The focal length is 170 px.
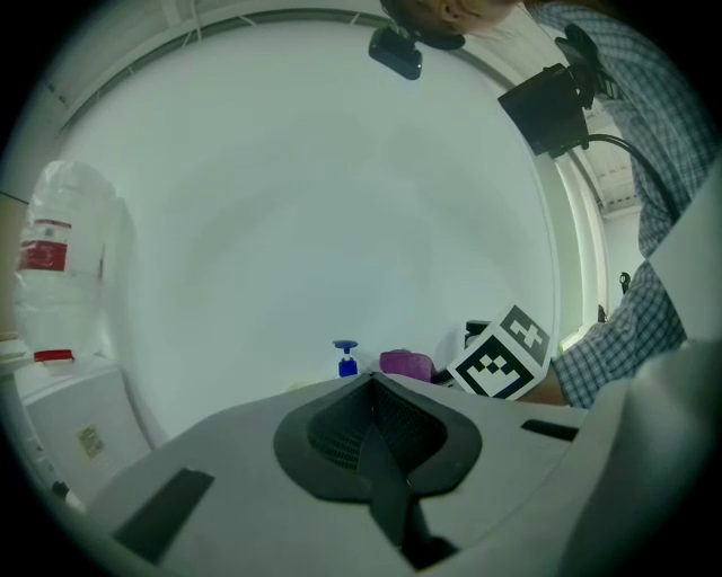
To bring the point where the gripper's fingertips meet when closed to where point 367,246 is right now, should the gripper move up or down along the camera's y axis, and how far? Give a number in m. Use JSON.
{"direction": "up", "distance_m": 0.133}

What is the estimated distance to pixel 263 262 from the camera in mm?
280

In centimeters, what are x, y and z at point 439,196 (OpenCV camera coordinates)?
(18.3, -21.8, 36.1)

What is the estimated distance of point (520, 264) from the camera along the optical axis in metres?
0.427

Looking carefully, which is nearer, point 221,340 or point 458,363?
point 458,363

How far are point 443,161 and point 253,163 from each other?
46.3 cm

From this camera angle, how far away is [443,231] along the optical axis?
361 millimetres

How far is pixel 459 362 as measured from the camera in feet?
0.489

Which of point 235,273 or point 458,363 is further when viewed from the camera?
point 235,273

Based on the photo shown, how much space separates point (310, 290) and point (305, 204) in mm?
165

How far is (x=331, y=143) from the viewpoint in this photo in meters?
0.310

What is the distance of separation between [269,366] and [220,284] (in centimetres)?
17.6

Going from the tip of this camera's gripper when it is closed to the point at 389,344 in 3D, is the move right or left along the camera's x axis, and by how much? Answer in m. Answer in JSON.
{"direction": "right", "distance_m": 0.045}

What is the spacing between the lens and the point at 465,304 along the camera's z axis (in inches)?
14.62

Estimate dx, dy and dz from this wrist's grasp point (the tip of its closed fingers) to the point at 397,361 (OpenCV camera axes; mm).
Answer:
(49, 69, 156)

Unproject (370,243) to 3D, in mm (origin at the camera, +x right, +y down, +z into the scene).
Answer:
(14, -84, 324)

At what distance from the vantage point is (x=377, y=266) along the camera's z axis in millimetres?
326

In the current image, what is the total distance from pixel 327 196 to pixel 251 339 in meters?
0.307

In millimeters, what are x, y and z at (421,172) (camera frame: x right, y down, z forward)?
(139, -276, 353)

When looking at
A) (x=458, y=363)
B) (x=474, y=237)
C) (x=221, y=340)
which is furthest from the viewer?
(x=474, y=237)

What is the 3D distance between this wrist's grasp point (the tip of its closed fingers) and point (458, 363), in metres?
0.099

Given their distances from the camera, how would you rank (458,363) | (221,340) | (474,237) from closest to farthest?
(458,363) < (221,340) < (474,237)

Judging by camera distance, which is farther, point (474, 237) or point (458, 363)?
point (474, 237)

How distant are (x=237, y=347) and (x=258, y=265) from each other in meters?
0.157

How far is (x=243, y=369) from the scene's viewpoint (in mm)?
260

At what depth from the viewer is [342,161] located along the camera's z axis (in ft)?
1.033

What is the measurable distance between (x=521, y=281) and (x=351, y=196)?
1.850 feet
